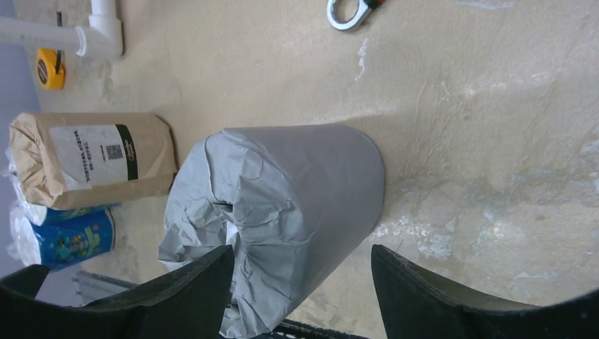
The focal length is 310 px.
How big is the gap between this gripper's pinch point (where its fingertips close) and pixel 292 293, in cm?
2.3

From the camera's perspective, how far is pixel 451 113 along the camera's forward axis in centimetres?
19.9

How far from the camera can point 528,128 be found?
0.583ft

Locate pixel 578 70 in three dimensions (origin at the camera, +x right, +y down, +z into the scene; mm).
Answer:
(145, -55, 161)

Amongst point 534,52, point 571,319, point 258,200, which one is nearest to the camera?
point 571,319

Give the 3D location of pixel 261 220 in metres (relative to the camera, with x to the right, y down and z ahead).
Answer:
(-0.020, 0.022, 0.142)

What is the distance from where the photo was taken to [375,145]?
229mm

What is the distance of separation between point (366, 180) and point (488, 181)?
0.08 m

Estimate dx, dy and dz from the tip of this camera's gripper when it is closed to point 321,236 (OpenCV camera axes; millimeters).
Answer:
(11, -5, 6)

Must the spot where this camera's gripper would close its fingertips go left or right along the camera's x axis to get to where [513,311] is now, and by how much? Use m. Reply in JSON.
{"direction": "right", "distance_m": 0.035}

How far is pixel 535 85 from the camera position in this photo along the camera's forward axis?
0.17m

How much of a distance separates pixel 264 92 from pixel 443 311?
0.805ft

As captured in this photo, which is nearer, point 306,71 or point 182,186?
point 182,186

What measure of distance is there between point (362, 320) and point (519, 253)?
0.14 metres

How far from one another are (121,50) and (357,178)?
37.4 cm

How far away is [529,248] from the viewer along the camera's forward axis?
188mm

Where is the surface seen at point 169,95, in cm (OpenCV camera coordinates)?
(-16.0, -9.2, 36.1)

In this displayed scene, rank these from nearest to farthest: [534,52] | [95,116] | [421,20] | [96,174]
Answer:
[534,52]
[421,20]
[96,174]
[95,116]

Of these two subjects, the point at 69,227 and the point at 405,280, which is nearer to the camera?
the point at 405,280

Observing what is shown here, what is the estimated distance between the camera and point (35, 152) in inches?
12.38

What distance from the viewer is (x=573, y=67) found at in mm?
162

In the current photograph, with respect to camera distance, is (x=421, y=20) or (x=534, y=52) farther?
(x=421, y=20)

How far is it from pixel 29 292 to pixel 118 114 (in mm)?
191

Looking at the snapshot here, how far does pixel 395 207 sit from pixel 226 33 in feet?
0.74

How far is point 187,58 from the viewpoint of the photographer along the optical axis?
1.089 ft

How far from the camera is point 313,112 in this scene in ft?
0.84

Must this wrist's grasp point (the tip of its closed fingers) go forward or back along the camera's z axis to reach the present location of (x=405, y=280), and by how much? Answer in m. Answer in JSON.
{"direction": "back", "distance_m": 0.050}
